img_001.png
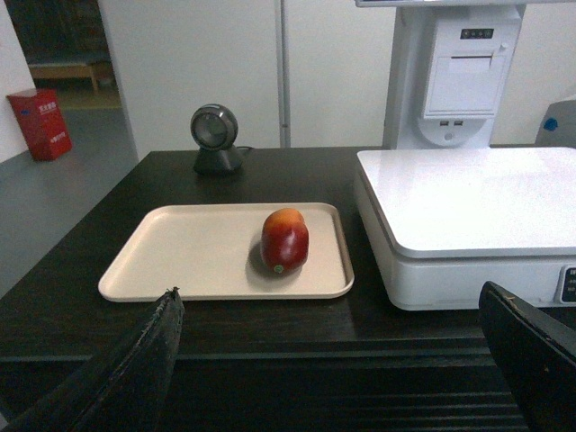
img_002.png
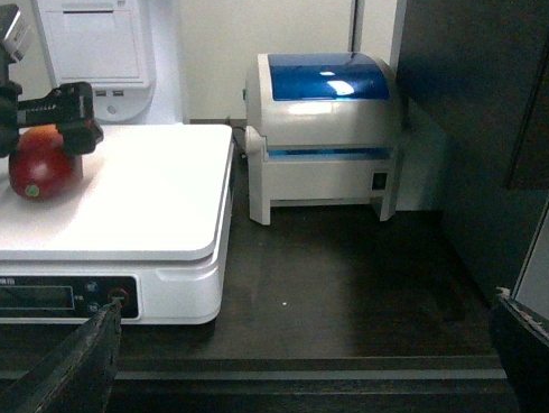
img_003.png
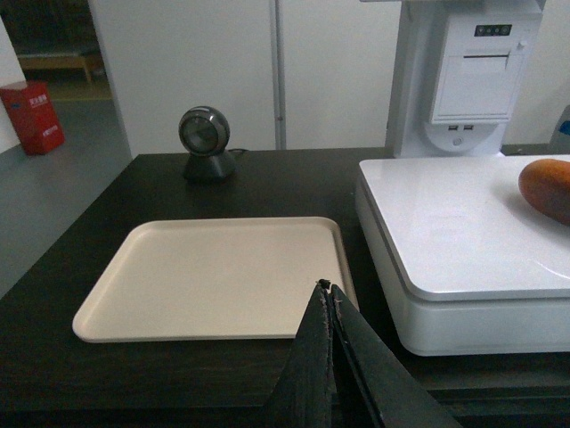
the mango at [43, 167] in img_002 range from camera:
36.3 centimetres
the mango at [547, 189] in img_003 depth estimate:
36.5 centimetres
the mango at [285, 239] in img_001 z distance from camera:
42.7 centimetres
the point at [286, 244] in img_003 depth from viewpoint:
49.5 centimetres
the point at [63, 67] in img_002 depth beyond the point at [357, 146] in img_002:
8.0 centimetres
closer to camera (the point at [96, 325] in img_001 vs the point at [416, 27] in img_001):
the point at [96, 325] in img_001
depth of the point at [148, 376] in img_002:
36.4 centimetres
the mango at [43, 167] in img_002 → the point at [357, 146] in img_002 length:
31.1 centimetres
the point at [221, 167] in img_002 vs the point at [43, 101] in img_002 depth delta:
12.3 centimetres
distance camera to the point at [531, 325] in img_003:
30.6 centimetres
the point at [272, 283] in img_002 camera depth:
44.7 centimetres
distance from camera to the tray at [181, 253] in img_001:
49.4 centimetres
